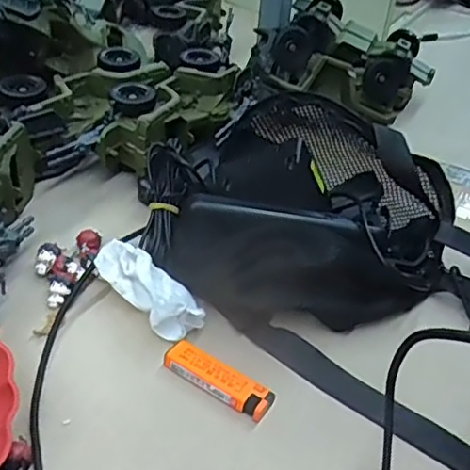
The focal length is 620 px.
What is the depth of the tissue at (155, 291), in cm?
47.8
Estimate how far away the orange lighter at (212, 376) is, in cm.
43.4
